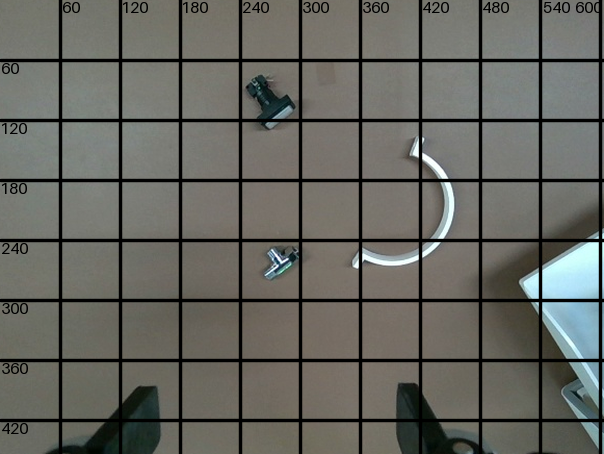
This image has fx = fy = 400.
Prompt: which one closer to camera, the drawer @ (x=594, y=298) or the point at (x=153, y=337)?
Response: the drawer @ (x=594, y=298)

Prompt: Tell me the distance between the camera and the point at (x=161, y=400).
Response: 24.9 inches

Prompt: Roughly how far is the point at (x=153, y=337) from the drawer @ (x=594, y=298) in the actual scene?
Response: 24.9 inches

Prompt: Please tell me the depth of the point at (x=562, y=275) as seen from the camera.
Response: 20.0 inches

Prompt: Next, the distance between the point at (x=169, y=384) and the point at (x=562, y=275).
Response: 23.1 inches

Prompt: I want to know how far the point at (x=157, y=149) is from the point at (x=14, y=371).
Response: 17.3 inches

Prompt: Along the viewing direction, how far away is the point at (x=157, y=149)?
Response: 22.5 inches

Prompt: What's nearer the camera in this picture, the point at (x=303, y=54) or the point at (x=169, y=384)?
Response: the point at (x=303, y=54)

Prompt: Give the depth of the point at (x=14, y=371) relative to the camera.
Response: 25.4 inches

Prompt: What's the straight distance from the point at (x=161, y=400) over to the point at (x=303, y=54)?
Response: 22.0 inches

